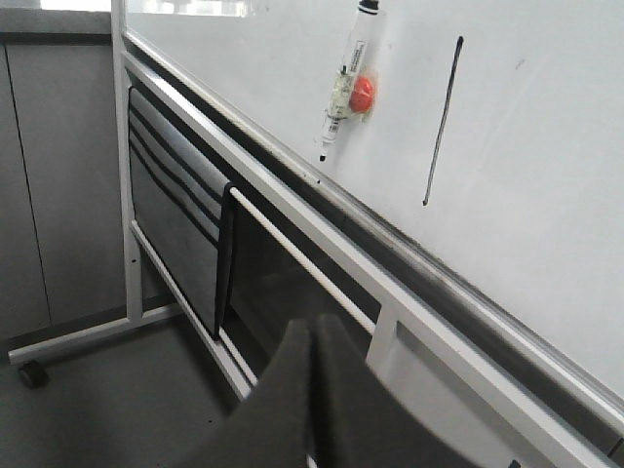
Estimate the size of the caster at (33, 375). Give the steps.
Physical size ≈ 7.3 cm
Edges: (26, 361), (39, 387)
Size in pixels = √((39 - 26)² + (387 - 361)²) = 29 px
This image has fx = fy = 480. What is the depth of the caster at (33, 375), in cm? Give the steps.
Depth = focal length × physical size / size in pixels = 480 × 7.3 / 29 = 120.8 cm
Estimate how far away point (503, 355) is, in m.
0.335
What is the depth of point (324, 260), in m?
0.491
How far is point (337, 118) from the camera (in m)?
0.394
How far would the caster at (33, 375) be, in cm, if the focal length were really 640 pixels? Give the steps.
Depth = focal length × physical size / size in pixels = 640 × 7.3 / 29 = 161.1 cm
